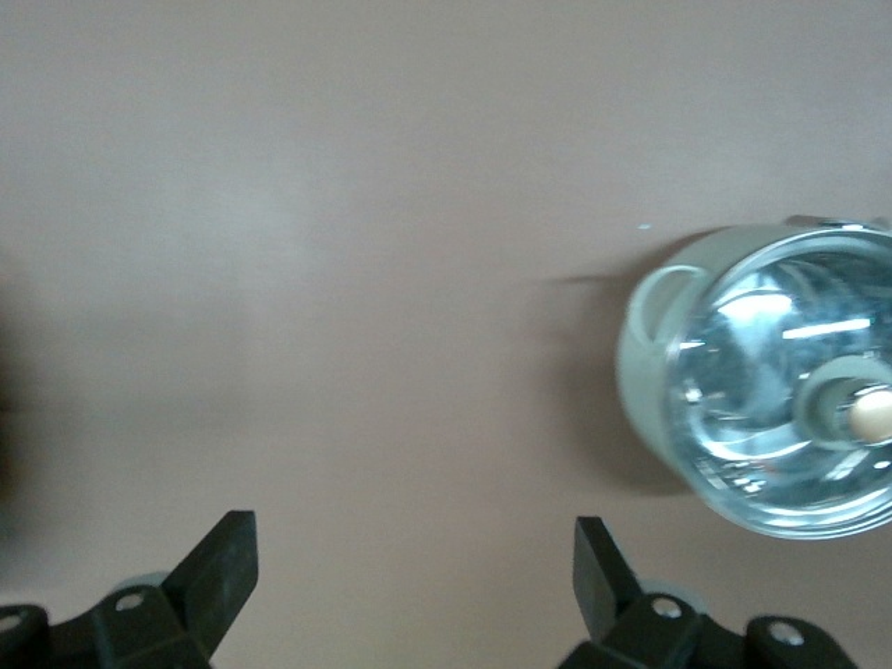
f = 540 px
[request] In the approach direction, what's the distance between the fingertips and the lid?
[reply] About 31.6 cm
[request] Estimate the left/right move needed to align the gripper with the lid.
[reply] 30.3 cm to the right
